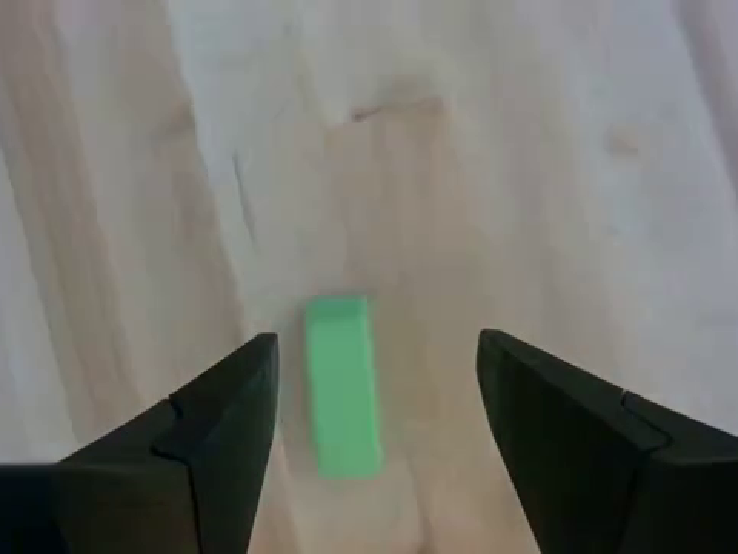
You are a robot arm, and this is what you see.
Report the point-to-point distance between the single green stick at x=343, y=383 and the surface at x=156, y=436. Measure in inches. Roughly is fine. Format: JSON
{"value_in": 4}

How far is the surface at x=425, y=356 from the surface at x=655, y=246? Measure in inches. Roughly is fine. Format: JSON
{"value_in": 3}

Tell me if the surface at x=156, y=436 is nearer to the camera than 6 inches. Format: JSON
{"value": true}

